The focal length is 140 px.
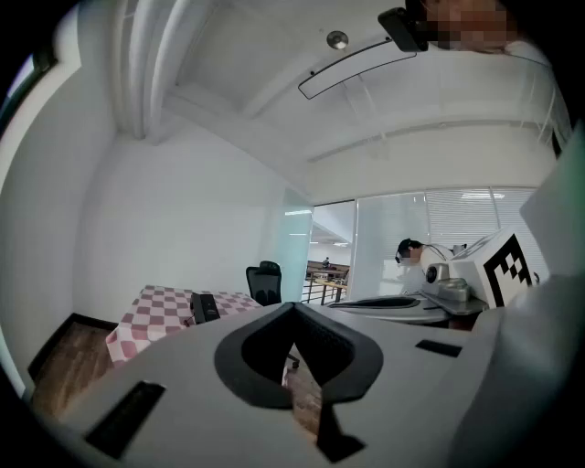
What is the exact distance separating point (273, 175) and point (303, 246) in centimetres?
137.8

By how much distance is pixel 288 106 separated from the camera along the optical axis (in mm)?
1776

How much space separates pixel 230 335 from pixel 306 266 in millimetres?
2690

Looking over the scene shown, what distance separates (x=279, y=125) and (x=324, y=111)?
86.6 cm

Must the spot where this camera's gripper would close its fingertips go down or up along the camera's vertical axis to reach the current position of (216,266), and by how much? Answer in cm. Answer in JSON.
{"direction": "down", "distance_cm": 32.6}

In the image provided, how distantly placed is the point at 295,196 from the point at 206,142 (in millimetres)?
1667

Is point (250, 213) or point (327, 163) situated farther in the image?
point (327, 163)

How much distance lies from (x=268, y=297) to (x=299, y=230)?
135.5cm

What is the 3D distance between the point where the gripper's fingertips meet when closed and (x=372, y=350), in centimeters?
7.4

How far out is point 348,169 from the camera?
2.409m

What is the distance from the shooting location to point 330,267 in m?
3.665

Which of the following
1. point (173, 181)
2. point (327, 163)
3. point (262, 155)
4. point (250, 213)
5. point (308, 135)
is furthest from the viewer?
point (327, 163)

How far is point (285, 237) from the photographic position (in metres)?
2.319

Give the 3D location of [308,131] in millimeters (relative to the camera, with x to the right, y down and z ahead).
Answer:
(304, -1961, 2228)

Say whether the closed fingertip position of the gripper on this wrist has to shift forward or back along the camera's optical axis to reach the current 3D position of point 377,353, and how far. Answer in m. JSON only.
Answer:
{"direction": "back", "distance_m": 0.067}

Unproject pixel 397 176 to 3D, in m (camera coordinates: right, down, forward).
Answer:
(1.696, -0.946, 1.822)

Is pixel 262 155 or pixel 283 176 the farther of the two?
pixel 283 176

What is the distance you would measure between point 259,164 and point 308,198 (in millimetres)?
1219

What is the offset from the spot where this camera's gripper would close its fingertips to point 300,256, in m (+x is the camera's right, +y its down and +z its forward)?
(0.141, 0.347, 2.453)

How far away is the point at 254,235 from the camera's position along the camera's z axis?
6.305ft

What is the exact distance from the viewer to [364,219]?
2.116m

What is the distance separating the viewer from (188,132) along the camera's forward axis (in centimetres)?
119.0

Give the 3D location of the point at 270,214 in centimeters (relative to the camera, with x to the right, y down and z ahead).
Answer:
(-34.4, -32.3, 210.2)

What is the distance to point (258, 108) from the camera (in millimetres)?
1763

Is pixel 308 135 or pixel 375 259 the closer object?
pixel 375 259

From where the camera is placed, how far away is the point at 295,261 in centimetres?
247.3

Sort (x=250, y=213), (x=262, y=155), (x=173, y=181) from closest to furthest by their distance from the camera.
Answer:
(x=173, y=181), (x=250, y=213), (x=262, y=155)
